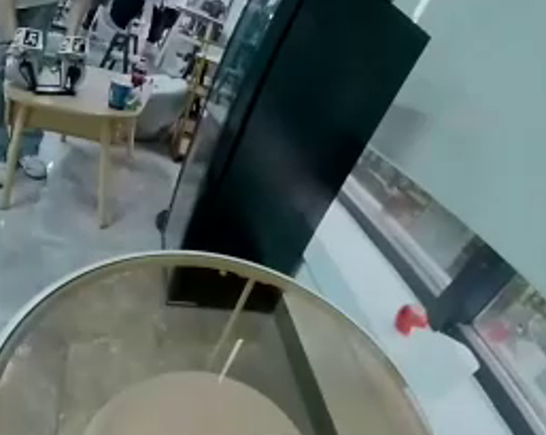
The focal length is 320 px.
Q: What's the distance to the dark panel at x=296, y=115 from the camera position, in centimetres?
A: Its depth is about 82.5 centimetres.
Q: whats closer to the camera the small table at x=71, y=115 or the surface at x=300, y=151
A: That would be the surface at x=300, y=151.
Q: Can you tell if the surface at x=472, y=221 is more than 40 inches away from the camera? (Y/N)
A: N.
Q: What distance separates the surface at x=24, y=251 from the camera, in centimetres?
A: Close to 97.6 centimetres.
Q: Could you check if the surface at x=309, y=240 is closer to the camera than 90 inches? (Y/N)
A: Y.
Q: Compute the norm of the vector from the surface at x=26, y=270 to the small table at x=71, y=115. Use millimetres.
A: approx 531 millimetres
